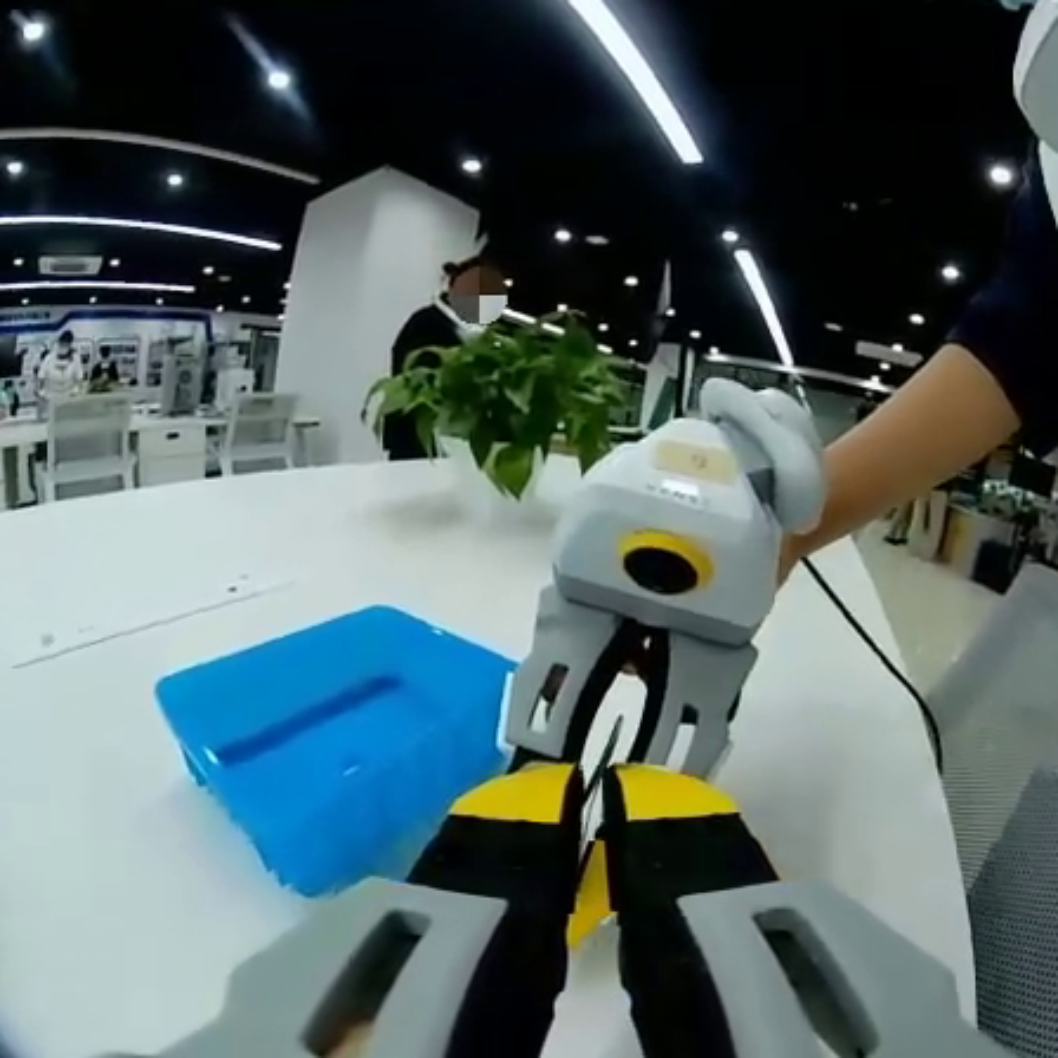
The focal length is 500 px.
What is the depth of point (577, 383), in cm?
69.4
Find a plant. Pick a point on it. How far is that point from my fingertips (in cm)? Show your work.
Where the fingertips would meet: pixel (602, 772), depth ≈ 11.6 cm
Plant: pixel (508, 390), depth ≈ 62.1 cm
Forward = object depth − fingertip depth = 62.1 − 11.6 = 50.5 cm
Right of the fingertips ≈ -10.7 cm
Down from the fingertips ≈ -25.0 cm
Total distance = √(forward² + right² + down²) = √(50.5² + (-10.7)² + (-25.0)²) = 57.4 cm
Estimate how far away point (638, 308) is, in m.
4.701
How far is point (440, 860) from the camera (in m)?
0.064
